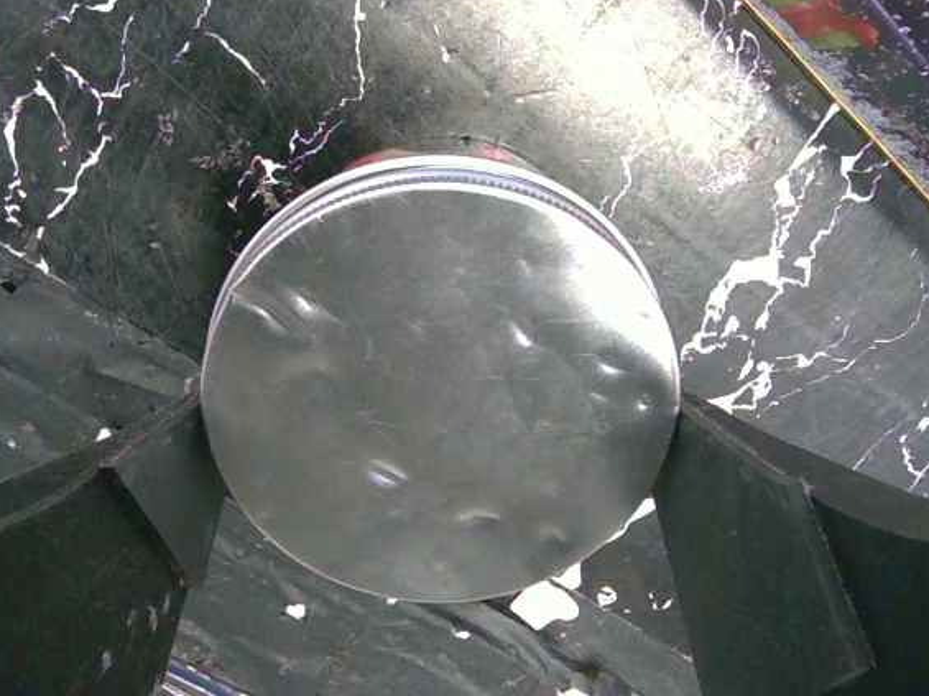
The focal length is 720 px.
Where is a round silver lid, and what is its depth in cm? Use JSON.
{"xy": [439, 375], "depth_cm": 11.8}
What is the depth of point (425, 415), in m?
0.121
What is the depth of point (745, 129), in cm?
17.6
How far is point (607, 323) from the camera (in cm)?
11.6
